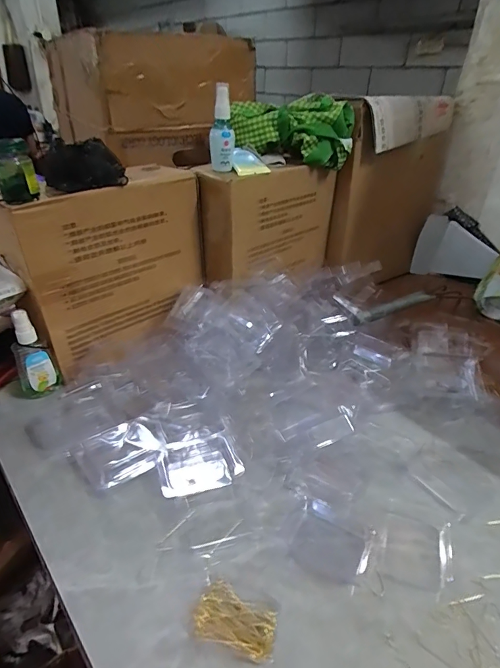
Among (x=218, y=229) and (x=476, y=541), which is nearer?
(x=476, y=541)

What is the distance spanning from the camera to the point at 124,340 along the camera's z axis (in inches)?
26.03

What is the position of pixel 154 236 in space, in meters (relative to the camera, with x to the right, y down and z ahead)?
(-0.149, -0.153, 0.625)

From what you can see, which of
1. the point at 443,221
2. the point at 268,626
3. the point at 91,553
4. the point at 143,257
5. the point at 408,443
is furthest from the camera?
the point at 443,221

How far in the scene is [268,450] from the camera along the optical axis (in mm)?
509

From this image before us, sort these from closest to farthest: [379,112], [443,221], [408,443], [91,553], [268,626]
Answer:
[268,626] → [91,553] → [408,443] → [379,112] → [443,221]

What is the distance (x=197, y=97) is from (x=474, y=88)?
1.963 feet

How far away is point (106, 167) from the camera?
1.778ft

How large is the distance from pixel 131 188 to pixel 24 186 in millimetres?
140

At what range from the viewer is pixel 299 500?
0.451 metres

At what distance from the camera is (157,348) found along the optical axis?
0.607 meters

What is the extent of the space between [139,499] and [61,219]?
357 millimetres

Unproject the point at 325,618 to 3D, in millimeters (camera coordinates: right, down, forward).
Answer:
(68, 253, 356)

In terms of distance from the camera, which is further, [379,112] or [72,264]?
[379,112]

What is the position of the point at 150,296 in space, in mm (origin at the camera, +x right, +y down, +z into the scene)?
(-166, -63, 665)

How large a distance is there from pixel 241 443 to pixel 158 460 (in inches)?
4.05

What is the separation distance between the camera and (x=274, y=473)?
483 mm

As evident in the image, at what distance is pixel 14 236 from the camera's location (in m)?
0.489

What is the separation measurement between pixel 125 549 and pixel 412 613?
0.276m

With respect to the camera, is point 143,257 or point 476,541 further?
point 143,257

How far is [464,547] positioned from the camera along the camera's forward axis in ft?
1.346

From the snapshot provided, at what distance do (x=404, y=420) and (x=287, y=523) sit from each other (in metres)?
0.236

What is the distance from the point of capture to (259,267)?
29.14 inches
